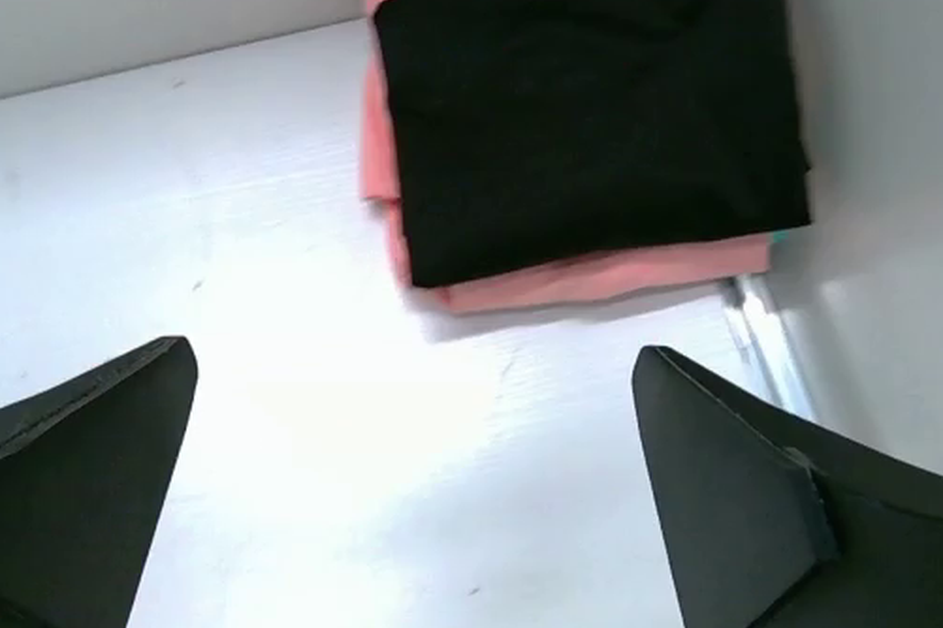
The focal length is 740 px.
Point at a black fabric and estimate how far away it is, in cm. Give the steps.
Pixel: (595, 98)
Endpoints: (393, 117), (790, 52)
Size in pixels = √((790 − 393)² + (117 − 52)²) = 402 px
Real size ≈ 20.6 cm
Depth = focal length × real size / size in pixels = 740 × 20.6 / 402 = 37.9 cm
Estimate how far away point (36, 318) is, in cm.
48.3
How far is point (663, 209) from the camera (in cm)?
38.0
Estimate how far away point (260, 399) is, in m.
0.456
